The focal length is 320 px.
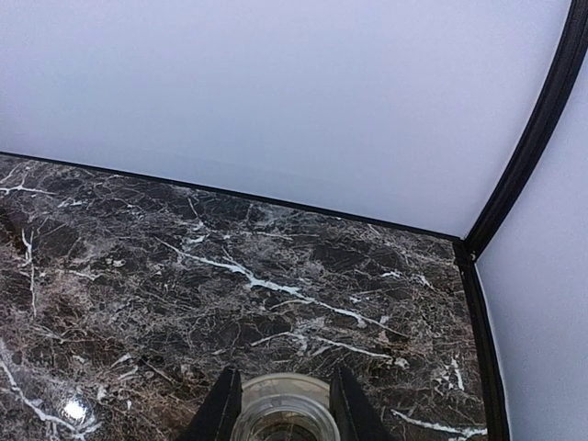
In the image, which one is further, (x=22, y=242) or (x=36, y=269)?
(x=22, y=242)

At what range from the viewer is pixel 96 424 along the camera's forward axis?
0.209 meters

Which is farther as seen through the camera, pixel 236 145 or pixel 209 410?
pixel 236 145

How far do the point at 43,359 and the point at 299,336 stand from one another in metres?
0.277

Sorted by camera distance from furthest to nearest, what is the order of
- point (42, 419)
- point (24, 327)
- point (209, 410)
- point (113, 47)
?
1. point (113, 47)
2. point (24, 327)
3. point (42, 419)
4. point (209, 410)

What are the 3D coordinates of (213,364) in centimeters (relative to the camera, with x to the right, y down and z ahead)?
(-6.9, 13.8, 27.7)

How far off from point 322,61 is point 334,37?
35 millimetres

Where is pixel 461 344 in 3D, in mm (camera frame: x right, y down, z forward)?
(211, 147, 317)

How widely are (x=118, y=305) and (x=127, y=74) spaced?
0.331m

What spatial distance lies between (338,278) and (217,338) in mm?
162

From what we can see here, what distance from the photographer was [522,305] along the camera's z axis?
34.1cm

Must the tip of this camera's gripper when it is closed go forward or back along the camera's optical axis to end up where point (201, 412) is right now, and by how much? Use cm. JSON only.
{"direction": "back", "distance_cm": 2.8}

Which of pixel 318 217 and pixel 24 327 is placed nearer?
pixel 24 327

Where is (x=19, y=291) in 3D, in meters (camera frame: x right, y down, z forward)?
(-0.330, 0.087, 0.288)

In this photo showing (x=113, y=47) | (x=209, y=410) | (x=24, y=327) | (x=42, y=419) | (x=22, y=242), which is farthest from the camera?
(x=113, y=47)

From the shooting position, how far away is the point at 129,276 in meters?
0.339

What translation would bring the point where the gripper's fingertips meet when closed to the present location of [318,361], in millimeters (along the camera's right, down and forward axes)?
(33, 88, 199)

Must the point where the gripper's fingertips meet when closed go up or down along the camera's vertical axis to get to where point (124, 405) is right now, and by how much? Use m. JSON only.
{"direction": "down", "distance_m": 0.117}

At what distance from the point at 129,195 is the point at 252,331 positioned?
0.291 meters

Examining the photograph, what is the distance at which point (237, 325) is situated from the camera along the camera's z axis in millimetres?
313

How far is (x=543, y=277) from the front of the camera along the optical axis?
0.312m

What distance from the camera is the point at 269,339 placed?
0.306m

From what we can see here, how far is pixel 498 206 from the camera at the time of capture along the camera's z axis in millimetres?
422

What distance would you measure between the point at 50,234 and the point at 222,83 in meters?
0.325

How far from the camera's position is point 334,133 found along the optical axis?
41.8 centimetres

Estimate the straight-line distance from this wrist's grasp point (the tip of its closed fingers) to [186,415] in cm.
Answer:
20.5

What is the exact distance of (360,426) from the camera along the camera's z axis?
6.1cm
